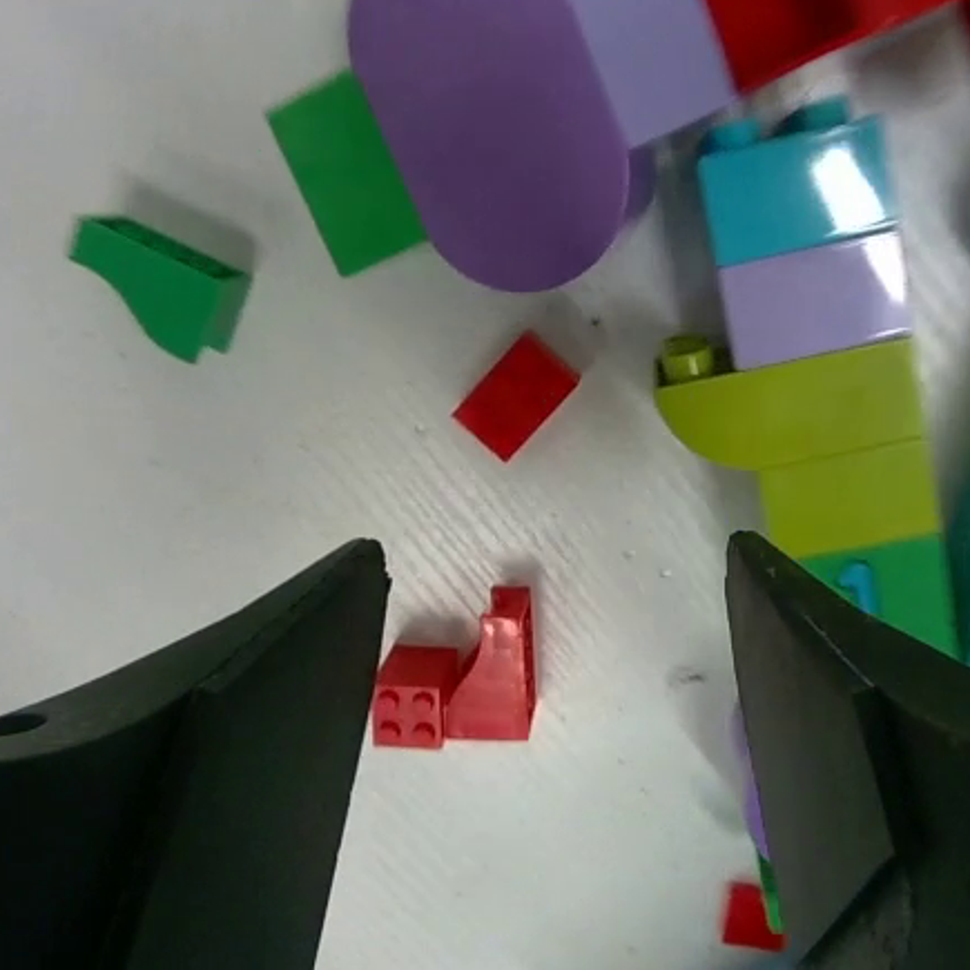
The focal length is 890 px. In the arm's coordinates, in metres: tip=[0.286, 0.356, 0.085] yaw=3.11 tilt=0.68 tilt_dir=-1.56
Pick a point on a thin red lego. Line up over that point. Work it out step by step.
Thin red lego: pixel (525, 389)
Where the gripper would land: (573, 481)
Offset right in the picture ≈ -0.009 m
Offset up in the picture ≈ 0.022 m
Picture right, in the arm's axes = (cos(yaw), sin(yaw)) = (cos(3.11), sin(3.11)) = (-1.000, 0.032)
Picture up, in the arm's axes = (-sin(yaw), cos(yaw)) = (-0.032, -1.000)
Move = offset right × picture right + offset up × picture up = -0.009 × (-1.000, 0.032) + 0.022 × (-0.032, -1.000) = (0.008, -0.022) m
New position = tip + move = (0.286, 0.356) + (0.008, -0.022) = (0.294, 0.334) m
Length of the move = √(0.008² + (-0.022)²) = 0.023 m
Already lined up (within 0.02 m)? 0.023 ≥ 0.02, so no
